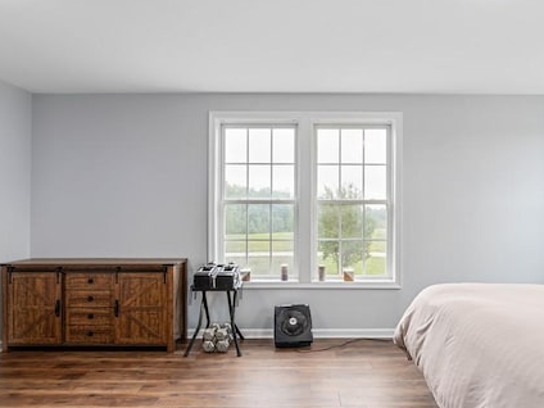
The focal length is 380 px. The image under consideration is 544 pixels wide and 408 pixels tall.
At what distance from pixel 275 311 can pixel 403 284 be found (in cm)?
131

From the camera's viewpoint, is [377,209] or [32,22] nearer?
[32,22]

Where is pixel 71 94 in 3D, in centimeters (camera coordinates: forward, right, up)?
(409, -198, 109)

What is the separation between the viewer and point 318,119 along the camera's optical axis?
3862 millimetres

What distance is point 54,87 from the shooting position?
3941 mm

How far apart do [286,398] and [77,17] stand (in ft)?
9.03

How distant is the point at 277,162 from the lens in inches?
158

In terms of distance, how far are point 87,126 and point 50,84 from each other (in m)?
0.47

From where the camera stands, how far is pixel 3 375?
122 inches

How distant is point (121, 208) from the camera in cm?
400

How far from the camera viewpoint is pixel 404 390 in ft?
8.20

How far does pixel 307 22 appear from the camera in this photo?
2.43 meters

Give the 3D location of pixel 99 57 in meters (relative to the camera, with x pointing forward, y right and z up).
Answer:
(3.14, -1.31, 1.13)

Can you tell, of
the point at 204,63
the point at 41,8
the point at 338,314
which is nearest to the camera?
the point at 41,8

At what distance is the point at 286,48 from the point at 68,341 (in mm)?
3159

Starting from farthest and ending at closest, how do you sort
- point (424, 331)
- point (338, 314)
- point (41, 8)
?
point (338, 314), point (41, 8), point (424, 331)

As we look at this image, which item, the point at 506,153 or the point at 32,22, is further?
the point at 506,153

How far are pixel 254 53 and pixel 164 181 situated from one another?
1664 mm

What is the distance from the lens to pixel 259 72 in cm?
332

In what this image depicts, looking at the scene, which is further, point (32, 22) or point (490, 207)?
point (490, 207)

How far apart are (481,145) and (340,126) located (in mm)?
1437

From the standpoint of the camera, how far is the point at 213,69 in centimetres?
331

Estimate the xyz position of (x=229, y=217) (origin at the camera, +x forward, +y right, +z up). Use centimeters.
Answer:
(405, -43, -15)
